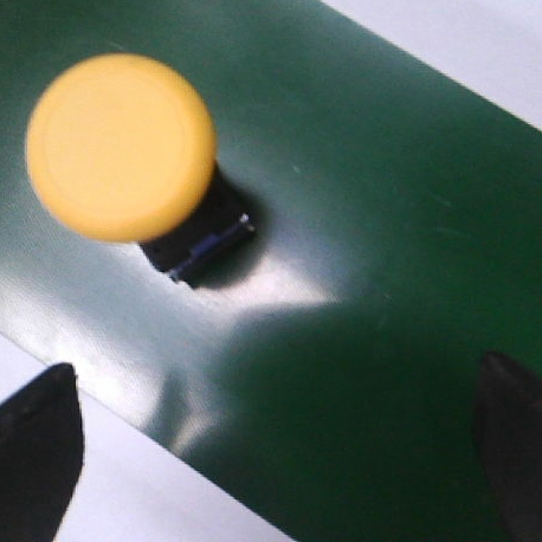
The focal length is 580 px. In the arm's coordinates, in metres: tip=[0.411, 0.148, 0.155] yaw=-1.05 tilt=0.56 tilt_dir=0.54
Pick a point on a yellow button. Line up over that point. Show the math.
Yellow button: pixel (121, 134)
Where the gripper would land: (292, 389)
Error right in the picture ≈ -0.028 m
Error up in the picture ≈ 0.048 m
Picture right, in the arm's axes = (cos(yaw), sin(yaw)) = (cos(-1.05), sin(-1.05)) = (0.498, -0.867)
Picture up, in the arm's axes = (-sin(yaw), cos(yaw)) = (0.867, 0.498)
Move = error right · picture right + error up · picture up = -0.028 · (0.498, -0.867) + 0.048 · (0.867, 0.498) = (0.028, 0.048) m
New position = tip + move = (0.411, 0.148) + (0.028, 0.048) = (0.439, 0.196) m
Distance to move = √(0.028² + 0.048²) = 0.056 m
Lined up to begin with (within 0.02 m)? 0.056 ≥ 0.02, so no
